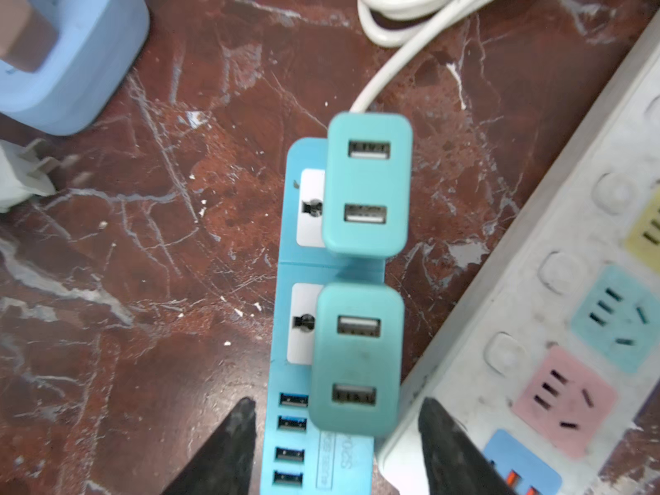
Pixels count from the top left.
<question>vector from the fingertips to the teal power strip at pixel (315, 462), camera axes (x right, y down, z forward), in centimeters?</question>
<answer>[-0.7, 3.6, 2.9]</answer>
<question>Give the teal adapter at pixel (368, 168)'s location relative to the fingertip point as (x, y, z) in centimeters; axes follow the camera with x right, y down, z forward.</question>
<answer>[1.1, -7.3, -1.1]</answer>
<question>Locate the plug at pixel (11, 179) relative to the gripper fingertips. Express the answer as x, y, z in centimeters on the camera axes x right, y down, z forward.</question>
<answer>[-17.1, -8.6, 5.5]</answer>
